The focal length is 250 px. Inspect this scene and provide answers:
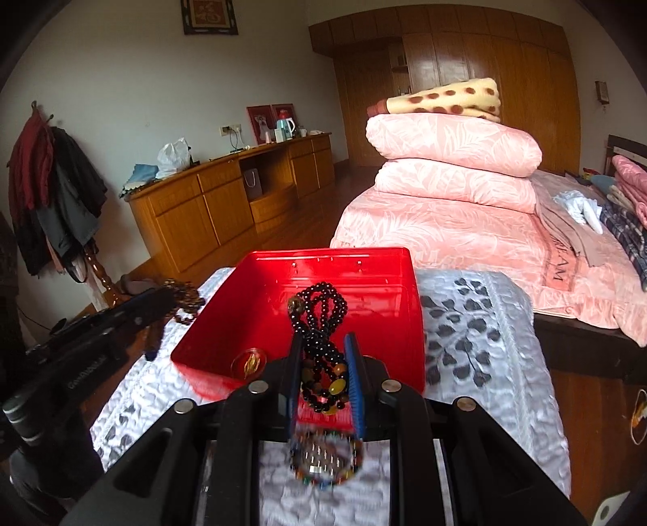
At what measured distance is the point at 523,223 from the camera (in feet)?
1.945

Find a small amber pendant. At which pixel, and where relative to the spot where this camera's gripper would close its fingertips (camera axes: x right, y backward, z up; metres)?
(248, 362), offset (-0.091, -0.149, -0.067)

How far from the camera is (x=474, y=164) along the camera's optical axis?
2.156 feet

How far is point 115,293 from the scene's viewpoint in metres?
1.135

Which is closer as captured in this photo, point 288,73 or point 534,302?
point 534,302

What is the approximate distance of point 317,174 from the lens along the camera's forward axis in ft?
8.291

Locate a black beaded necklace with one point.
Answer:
(323, 307)

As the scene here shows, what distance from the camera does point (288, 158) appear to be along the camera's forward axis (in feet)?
6.906

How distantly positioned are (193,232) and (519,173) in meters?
1.752

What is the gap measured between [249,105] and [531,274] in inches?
105.81

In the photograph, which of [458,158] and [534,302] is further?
[458,158]

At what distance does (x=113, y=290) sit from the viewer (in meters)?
1.127

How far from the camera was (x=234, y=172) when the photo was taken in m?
1.641

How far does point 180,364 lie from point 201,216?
1.519 m

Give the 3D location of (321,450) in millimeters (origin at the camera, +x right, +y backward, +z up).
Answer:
(-2, -181, -155)

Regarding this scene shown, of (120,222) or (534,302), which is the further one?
(120,222)

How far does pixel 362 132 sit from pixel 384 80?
973mm

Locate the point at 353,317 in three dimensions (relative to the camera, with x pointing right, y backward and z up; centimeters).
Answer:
(4.0, -32.7, -5.5)

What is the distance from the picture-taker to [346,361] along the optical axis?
10.6 centimetres
